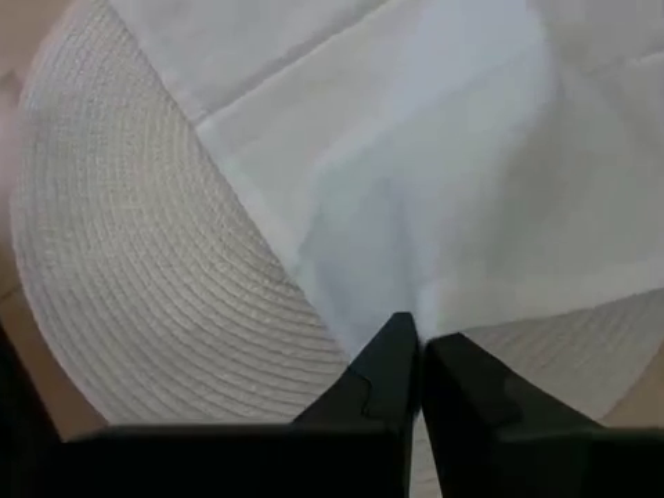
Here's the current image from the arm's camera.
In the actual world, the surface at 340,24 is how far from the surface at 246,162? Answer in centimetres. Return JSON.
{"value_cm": 8.9}

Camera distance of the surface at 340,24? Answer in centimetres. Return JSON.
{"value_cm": 24.0}

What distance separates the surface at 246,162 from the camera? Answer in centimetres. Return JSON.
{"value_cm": 24.4}

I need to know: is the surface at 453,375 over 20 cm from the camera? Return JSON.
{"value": false}

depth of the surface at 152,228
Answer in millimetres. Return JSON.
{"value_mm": 250}

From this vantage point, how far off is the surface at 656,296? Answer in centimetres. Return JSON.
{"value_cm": 20.2}

